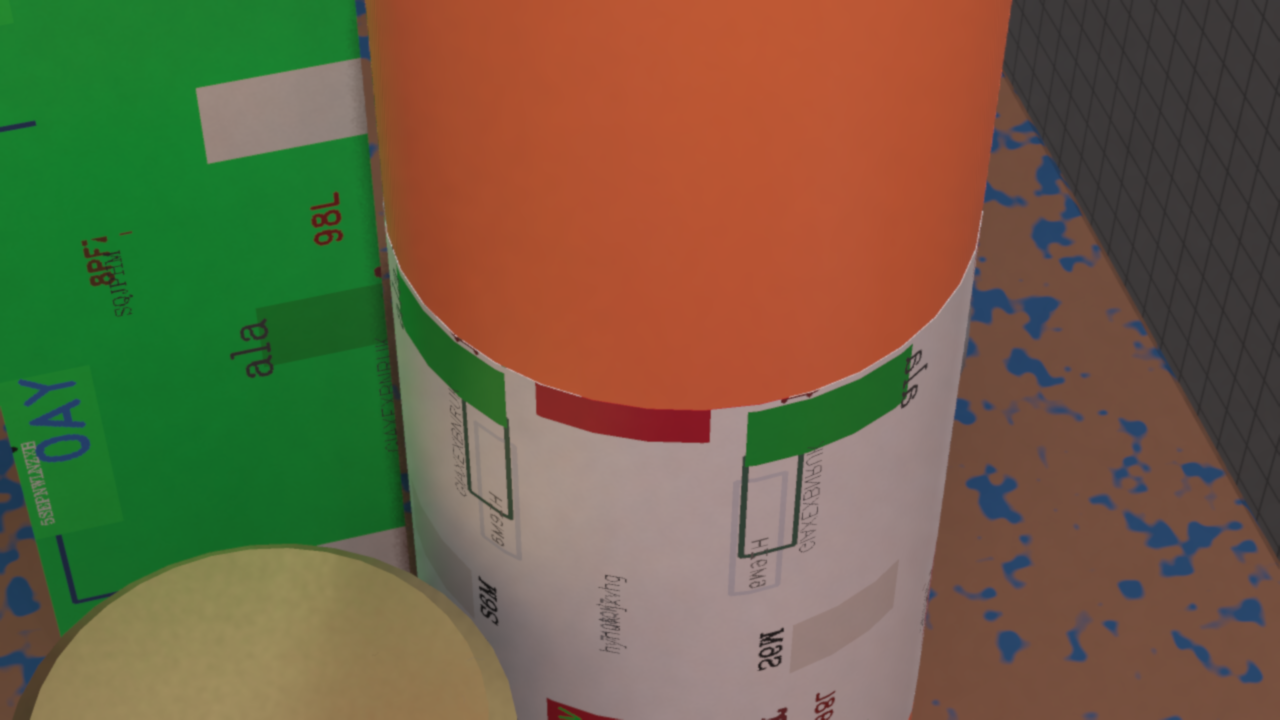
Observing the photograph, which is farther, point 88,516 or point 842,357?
point 88,516

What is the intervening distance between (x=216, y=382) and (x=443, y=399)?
3.94 inches

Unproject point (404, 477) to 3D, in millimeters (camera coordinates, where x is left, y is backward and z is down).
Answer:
(49, -553, 25)

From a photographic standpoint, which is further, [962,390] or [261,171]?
[962,390]

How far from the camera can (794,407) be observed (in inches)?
14.30

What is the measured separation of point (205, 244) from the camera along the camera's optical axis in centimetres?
44.7

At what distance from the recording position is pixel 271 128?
1.420 feet

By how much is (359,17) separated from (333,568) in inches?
11.08

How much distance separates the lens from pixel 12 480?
1.812 feet

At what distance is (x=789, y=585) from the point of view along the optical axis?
39.3cm

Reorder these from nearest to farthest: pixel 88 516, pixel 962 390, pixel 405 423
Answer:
pixel 405 423, pixel 88 516, pixel 962 390

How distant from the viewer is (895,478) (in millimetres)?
391

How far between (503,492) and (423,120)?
0.066 meters

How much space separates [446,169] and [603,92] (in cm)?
3.4

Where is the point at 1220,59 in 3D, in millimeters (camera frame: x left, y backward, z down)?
(-244, -1111, -126)

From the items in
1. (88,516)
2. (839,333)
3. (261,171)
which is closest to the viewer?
(839,333)

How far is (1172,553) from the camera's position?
54.1cm

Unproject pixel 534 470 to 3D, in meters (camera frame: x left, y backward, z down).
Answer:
(0.015, -0.378, 0.016)

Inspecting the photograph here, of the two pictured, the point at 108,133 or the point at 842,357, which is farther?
the point at 108,133

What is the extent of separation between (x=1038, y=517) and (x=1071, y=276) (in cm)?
7.1

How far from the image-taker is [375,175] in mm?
615

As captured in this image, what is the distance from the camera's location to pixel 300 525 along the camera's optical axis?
1.663 ft

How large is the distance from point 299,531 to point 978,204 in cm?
18.6
